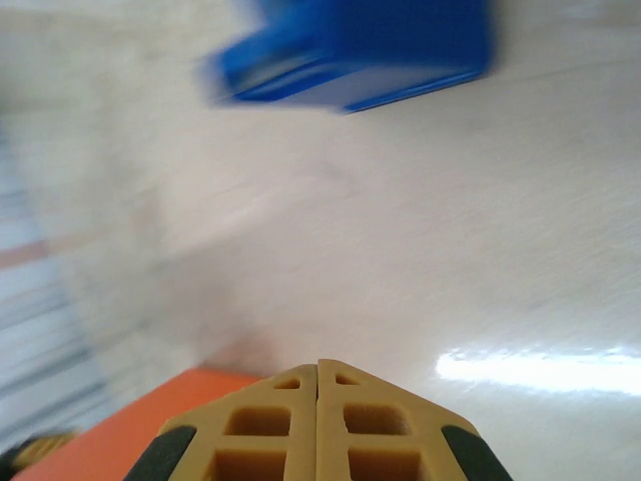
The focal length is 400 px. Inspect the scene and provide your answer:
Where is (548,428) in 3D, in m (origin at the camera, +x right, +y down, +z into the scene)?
(0.083, 0.069, 0.142)

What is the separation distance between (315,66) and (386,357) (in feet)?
0.47

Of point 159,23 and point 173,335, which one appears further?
point 173,335

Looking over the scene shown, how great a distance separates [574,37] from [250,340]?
0.24 metres

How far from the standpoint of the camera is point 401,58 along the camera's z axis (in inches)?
3.63

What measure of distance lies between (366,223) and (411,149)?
0.04 m

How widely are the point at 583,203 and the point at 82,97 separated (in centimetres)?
41.3

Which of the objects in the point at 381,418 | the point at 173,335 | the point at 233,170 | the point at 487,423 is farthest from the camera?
the point at 173,335

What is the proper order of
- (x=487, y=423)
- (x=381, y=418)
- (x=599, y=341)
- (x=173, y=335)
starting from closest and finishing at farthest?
(x=381, y=418), (x=599, y=341), (x=487, y=423), (x=173, y=335)

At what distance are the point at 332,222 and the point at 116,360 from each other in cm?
57.2

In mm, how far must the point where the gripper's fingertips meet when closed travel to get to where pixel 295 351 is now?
155

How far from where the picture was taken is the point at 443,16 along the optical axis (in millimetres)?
97

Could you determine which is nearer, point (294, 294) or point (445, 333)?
point (445, 333)

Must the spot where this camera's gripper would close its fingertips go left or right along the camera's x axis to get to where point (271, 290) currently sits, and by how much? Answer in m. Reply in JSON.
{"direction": "left", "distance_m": 0.029}

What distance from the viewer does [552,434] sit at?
141 mm

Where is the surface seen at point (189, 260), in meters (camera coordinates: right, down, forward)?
(-0.101, 0.017, 0.310)

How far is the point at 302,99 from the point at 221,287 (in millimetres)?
200

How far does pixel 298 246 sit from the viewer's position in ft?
0.69

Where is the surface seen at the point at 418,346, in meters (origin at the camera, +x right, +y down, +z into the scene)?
(0.044, 0.047, 0.173)

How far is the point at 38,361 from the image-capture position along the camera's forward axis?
2.437 ft

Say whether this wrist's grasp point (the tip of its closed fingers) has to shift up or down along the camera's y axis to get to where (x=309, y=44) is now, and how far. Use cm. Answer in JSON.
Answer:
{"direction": "up", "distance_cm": 7.3}

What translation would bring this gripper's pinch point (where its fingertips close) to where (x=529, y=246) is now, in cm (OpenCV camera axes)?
(6.8, -3.1, 3.3)

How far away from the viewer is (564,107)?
0.11m

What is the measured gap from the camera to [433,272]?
156mm

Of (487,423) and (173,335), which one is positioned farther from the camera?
(173,335)

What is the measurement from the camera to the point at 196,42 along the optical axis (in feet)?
0.72

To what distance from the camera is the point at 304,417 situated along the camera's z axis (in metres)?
0.07
